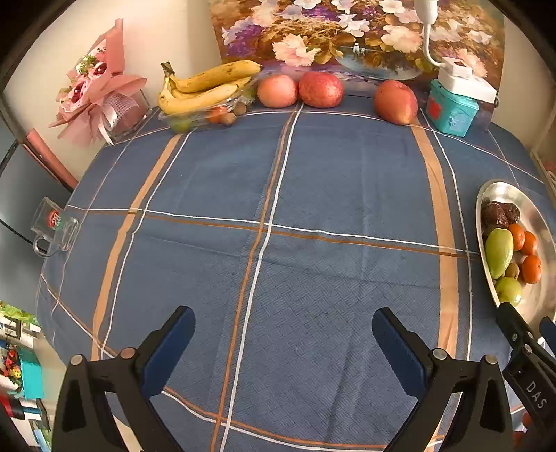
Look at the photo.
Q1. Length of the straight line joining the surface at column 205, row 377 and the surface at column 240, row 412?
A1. 47 mm.

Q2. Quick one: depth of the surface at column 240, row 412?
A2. 147 mm.

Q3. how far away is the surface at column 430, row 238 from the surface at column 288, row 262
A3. 153 mm.

